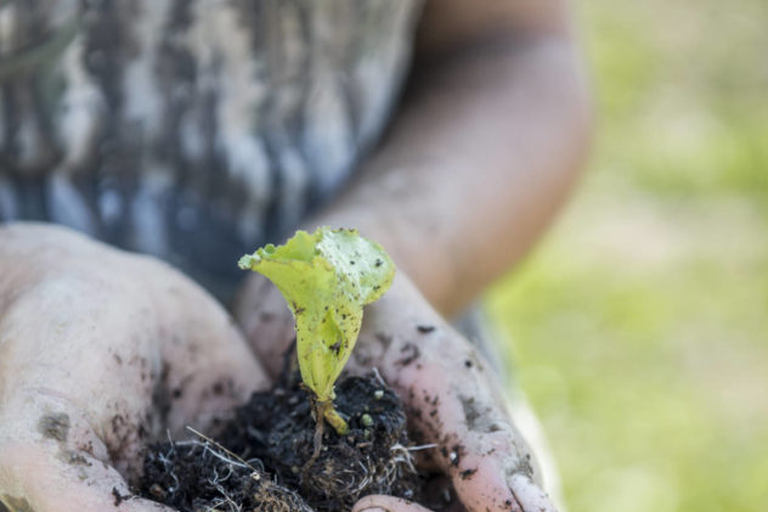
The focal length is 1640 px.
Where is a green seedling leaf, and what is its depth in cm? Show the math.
Location: (325, 298)
Edges: (322, 228), (339, 432)
Apparent size = √((339 - 322)² + (432 - 228)²) = 205 px
Physical size ≈ 4.7 cm
Depth = focal length · physical size / apparent size = 1640 · 4.7 / 205 = 37.6 cm
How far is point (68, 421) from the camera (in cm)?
35.6
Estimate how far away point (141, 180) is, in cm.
42.0
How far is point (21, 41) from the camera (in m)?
0.39
